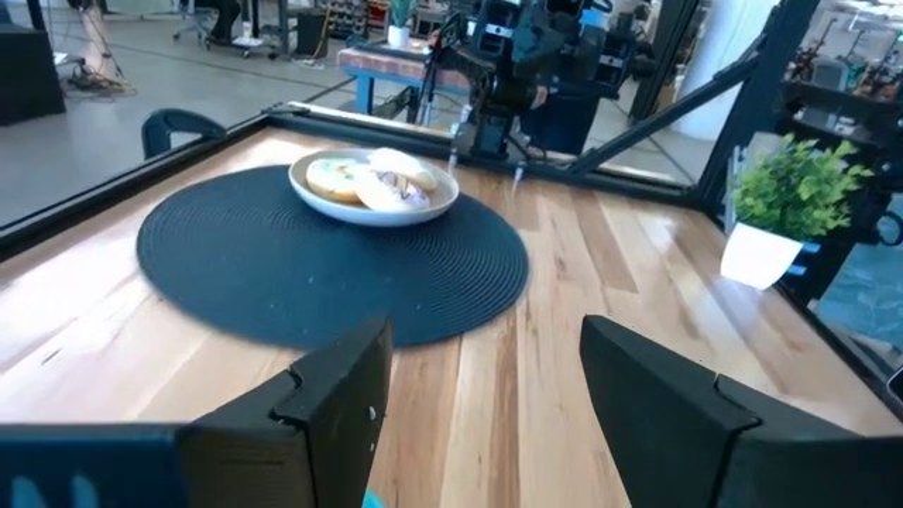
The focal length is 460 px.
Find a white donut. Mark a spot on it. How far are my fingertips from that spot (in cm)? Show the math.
Where the fingertips would meet: pixel (497, 337), depth ~ 11.0 cm
White donut: pixel (390, 195), depth ~ 47.4 cm
Ahead = object depth - fingertip depth = 47.4 - 11.0 = 36.4 cm
Right of the fingertips ~ -7.8 cm
Down from the fingertips ~ -8.4 cm
Total distance = sqrt(ahead**2 + right**2 + down**2) = sqrt(36.4**2 + (-7.8)**2 + (-8.4)**2) = 38.2 cm
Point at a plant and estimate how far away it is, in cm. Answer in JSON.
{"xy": [792, 191], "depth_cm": 49.1}
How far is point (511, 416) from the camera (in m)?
0.307
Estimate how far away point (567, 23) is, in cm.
52.7
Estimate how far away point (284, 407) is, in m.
0.061
